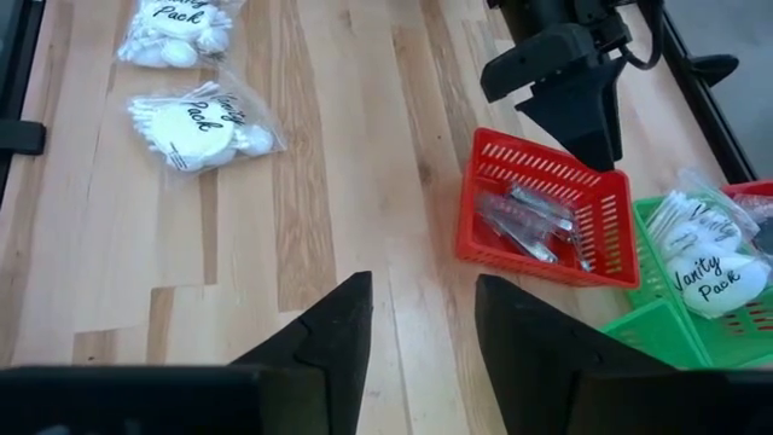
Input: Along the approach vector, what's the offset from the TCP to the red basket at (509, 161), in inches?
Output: 10.2in
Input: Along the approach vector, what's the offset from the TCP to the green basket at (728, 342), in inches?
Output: 8.1in
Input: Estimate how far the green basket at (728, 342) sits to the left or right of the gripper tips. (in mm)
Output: Right by 310mm
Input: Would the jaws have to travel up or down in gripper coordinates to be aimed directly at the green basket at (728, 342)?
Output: Down
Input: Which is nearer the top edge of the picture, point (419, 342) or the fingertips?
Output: The fingertips
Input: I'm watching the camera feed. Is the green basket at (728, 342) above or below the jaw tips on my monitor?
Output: Below
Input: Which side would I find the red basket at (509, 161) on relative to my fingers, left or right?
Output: Right
